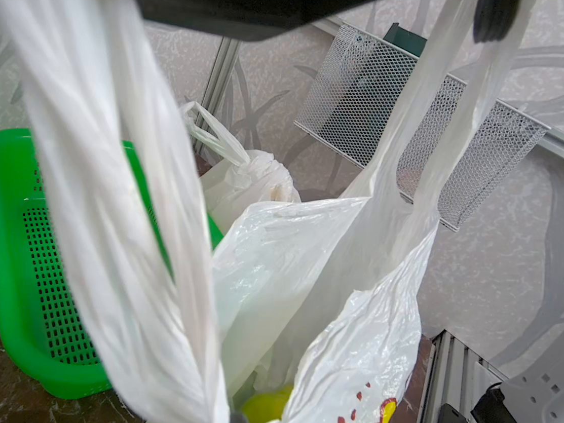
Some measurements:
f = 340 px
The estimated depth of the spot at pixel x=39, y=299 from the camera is 35.2cm.
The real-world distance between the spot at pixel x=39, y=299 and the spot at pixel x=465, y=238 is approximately 73.5cm.
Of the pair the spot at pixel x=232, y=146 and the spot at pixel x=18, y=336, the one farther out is the spot at pixel x=232, y=146.
